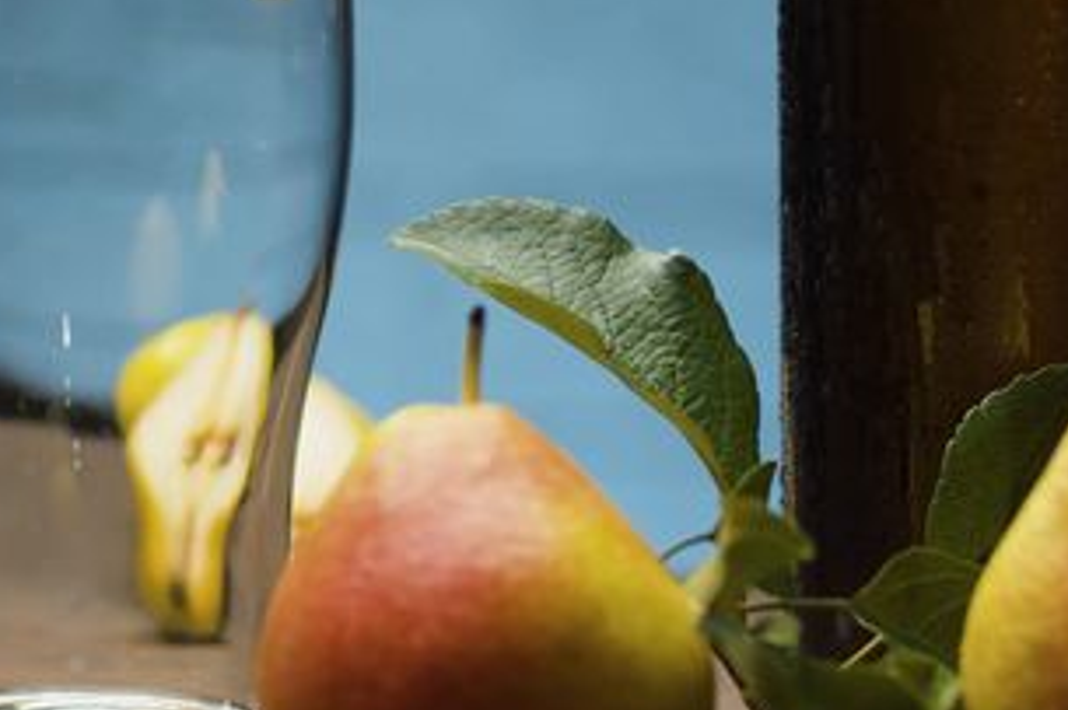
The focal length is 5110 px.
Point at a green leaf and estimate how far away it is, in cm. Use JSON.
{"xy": [611, 313], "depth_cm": 77.9}
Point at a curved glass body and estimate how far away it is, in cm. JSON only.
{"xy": [89, 232], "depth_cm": 78.5}
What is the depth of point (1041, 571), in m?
0.699
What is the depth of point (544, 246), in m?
0.782
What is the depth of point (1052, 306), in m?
0.840
